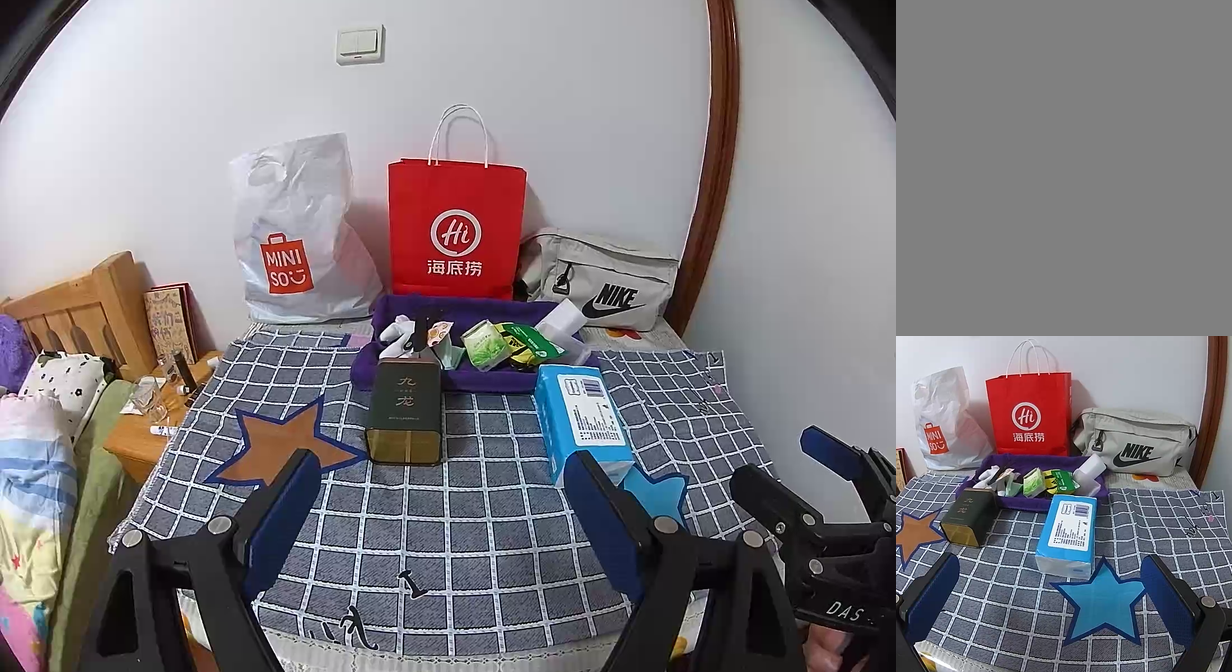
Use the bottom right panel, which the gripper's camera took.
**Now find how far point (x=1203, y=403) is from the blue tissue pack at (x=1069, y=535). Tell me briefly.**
Approximately 67.7 cm.

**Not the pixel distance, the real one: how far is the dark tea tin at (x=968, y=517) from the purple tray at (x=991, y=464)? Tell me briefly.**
They're about 29.0 cm apart.

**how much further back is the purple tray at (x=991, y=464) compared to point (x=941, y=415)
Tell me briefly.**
My estimate is 13.2 cm.

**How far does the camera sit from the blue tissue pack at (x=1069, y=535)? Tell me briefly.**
About 35.3 cm.

